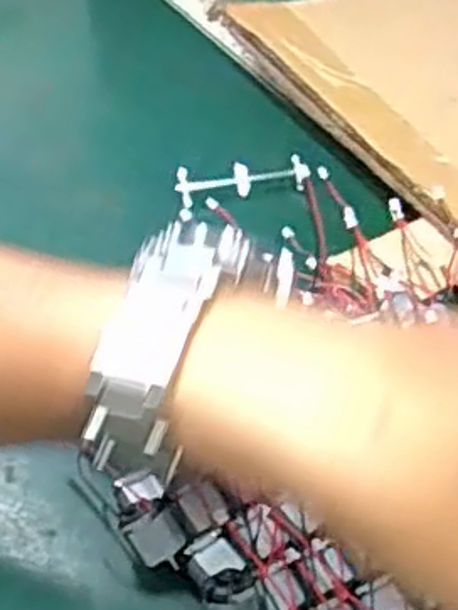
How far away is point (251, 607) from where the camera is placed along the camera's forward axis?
1.103 feet

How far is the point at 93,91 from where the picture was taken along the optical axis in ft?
2.520

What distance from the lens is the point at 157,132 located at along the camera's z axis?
74.2 centimetres

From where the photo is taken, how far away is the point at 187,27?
2.379 ft

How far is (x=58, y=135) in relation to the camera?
78.7 cm

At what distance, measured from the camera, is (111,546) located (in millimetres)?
380
